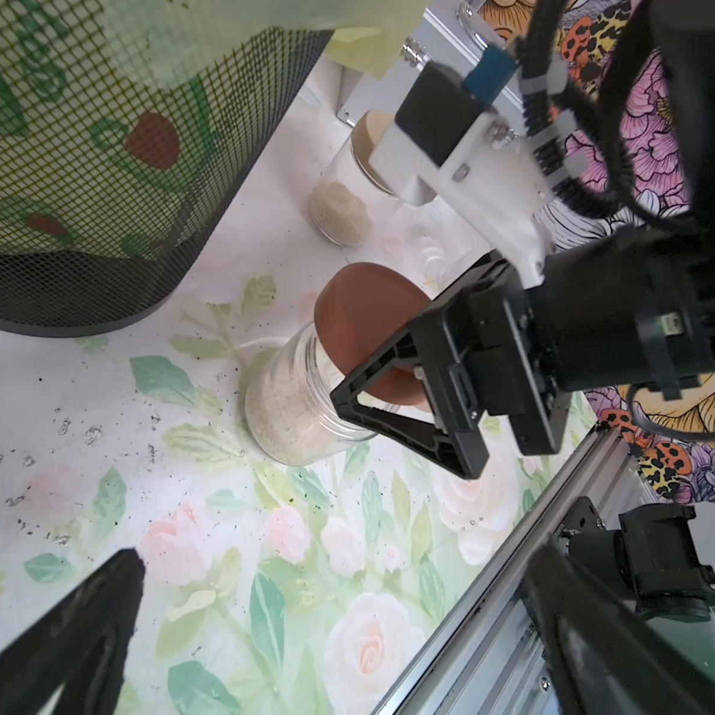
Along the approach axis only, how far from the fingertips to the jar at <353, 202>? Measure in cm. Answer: I'd say 35.8 cm.
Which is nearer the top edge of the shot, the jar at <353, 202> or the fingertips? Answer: The jar at <353, 202> is nearer the top of the shot than the fingertips.
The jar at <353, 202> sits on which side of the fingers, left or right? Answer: Going by the photo, right.
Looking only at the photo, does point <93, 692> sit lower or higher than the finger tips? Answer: In the photo, point <93, 692> appears lower than the finger tips.
